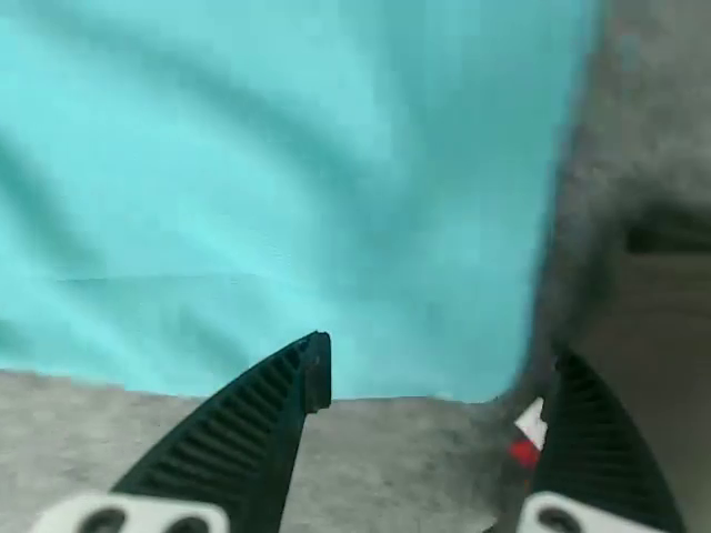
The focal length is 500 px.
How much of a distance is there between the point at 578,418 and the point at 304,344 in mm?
62

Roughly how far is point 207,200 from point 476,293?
9.0 cm

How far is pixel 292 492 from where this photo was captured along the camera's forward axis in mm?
212

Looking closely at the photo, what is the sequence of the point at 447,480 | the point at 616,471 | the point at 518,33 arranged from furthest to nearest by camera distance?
the point at 447,480 → the point at 518,33 → the point at 616,471

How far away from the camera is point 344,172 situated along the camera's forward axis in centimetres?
14.8

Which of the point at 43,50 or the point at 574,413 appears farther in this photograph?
the point at 43,50

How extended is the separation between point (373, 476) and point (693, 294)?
5.30 inches

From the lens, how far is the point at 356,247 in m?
0.159

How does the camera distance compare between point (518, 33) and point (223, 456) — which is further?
point (518, 33)

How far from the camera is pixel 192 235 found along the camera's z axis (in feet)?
0.524

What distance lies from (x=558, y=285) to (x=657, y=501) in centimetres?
9.3

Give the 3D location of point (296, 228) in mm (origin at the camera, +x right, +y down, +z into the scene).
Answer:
(-22, -12, 157)

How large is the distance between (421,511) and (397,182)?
0.478 ft

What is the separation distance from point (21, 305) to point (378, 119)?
0.454ft

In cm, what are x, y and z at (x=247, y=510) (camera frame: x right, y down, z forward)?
(-1.8, 3.7, 7.7)

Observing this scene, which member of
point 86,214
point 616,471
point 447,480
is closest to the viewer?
point 616,471

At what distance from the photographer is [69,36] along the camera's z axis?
13.5 cm

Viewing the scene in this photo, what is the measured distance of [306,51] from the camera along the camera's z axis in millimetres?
135

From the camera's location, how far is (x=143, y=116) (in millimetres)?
144

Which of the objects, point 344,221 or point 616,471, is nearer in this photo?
point 616,471

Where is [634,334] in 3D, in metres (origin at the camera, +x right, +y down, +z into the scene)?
(0.084, 0.021, 0.157)

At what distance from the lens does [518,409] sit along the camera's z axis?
0.186 meters

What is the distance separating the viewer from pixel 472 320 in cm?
16.9
